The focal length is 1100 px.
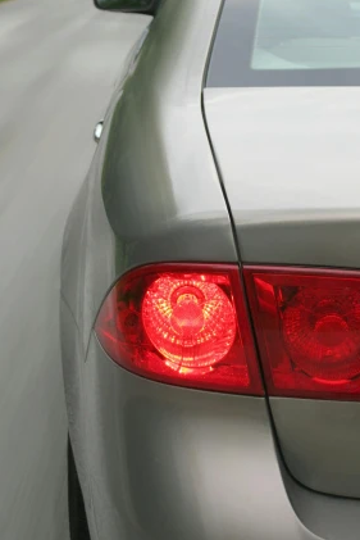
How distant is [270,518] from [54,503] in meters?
1.42

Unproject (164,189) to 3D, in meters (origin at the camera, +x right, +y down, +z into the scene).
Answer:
(-0.02, -0.12, 1.65)

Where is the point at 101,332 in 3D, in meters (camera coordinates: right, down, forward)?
(-0.12, 0.10, 1.70)

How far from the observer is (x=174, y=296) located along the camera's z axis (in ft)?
5.17

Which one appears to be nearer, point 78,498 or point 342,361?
point 342,361

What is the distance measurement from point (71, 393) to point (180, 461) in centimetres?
50

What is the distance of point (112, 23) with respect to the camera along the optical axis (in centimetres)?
1598

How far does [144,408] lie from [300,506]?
26 cm

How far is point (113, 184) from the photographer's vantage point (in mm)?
1860

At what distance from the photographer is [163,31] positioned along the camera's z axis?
7.91 ft

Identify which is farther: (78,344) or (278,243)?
(78,344)

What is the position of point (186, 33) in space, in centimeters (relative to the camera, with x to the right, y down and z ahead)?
(1, -47, 219)

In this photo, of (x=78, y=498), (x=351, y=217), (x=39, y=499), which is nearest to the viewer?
(x=351, y=217)

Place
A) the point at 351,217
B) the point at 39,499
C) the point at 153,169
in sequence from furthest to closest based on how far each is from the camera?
the point at 39,499 > the point at 153,169 > the point at 351,217

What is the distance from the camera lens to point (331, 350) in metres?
1.51

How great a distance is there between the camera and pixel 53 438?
10.5 ft

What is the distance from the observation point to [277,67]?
6.69 feet

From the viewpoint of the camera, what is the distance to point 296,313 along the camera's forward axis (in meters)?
1.51

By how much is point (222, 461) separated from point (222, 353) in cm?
15

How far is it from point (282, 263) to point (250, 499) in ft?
1.05

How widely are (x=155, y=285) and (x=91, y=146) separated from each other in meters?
5.69

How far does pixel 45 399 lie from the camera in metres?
3.43

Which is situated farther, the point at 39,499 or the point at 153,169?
the point at 39,499
